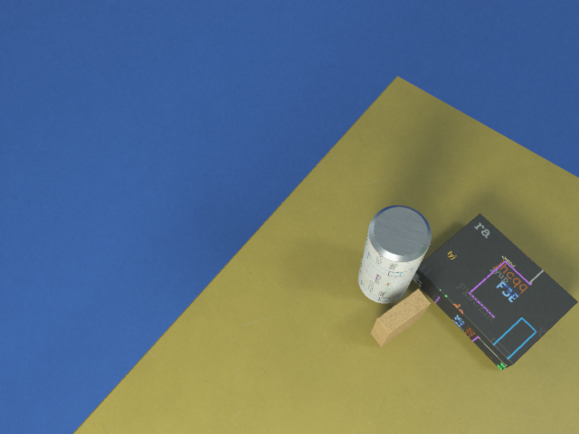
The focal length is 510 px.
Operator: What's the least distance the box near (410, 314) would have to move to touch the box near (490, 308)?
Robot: around 24mm
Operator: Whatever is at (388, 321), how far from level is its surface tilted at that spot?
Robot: around 1°
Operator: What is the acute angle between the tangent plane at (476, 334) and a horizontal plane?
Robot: around 89°
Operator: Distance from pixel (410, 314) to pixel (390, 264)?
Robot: around 67mm
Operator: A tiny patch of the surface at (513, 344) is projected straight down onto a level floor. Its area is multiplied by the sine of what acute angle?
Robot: around 90°
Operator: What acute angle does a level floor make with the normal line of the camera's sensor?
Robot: around 64°
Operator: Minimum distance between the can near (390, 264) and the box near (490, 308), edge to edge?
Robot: around 4mm
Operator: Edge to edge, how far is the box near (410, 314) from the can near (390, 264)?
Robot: around 11mm
